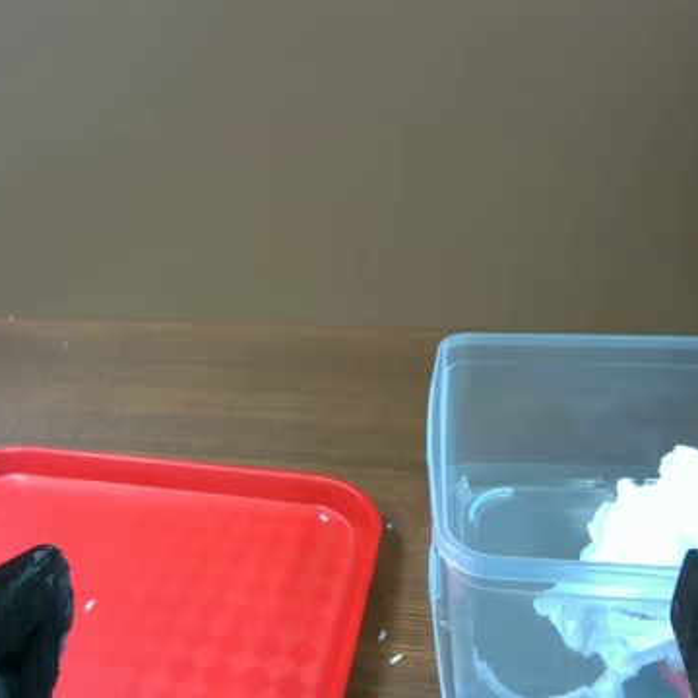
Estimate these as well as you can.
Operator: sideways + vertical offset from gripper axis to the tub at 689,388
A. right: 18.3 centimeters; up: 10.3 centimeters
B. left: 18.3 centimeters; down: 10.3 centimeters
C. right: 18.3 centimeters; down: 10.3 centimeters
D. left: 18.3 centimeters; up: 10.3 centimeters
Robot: C.
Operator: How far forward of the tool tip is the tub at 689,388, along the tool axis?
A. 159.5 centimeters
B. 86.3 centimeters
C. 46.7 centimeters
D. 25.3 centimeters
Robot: D.
